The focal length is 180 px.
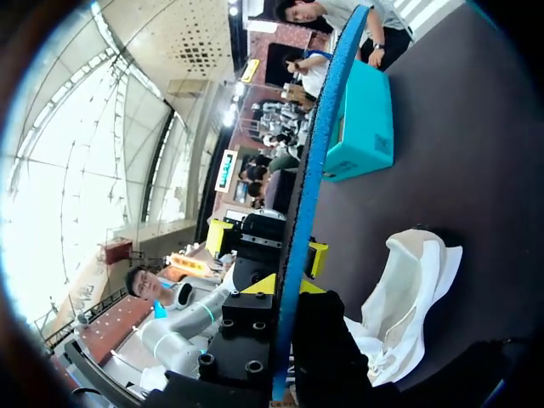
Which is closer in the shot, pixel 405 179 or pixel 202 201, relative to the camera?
pixel 405 179

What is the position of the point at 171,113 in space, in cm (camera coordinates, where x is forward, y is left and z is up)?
(496.2, 416.9, 354.3)

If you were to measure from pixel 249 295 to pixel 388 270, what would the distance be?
213 millimetres

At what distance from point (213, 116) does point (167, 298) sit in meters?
6.980

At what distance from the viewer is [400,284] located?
195 millimetres

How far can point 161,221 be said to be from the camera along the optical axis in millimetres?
5618

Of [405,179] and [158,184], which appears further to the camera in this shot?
[158,184]

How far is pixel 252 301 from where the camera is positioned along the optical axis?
0.075 meters

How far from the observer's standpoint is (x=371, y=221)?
1.335 feet

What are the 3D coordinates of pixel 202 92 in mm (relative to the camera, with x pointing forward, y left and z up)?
(4923, 2906, 4187)

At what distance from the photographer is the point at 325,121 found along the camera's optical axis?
0.062 metres

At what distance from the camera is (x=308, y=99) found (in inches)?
178.42

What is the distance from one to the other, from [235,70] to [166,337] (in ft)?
23.468

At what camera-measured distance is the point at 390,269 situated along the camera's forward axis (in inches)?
8.15

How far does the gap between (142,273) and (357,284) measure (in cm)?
106.3

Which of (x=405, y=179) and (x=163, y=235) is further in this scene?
(x=163, y=235)

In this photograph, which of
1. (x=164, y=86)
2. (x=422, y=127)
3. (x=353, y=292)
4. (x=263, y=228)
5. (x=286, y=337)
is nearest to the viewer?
(x=286, y=337)

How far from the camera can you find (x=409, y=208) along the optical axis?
28.7 cm

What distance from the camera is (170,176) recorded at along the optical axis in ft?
18.829

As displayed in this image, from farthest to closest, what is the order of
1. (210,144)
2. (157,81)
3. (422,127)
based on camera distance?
(210,144) > (157,81) > (422,127)

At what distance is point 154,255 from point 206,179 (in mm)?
3814

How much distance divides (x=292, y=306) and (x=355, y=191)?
0.507 metres

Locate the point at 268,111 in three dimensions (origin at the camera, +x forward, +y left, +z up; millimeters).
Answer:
(4014, 395, 2445)
